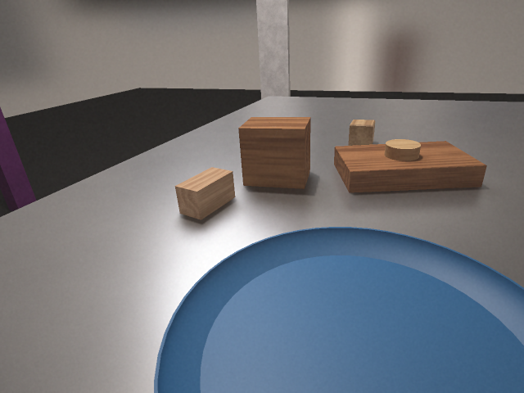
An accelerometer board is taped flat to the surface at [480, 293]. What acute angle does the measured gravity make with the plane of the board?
about 62 deg

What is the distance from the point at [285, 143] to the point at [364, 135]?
about 14.7cm

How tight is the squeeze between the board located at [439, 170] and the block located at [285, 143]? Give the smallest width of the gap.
about 2.7cm

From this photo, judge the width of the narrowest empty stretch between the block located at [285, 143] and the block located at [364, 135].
about 9.3cm

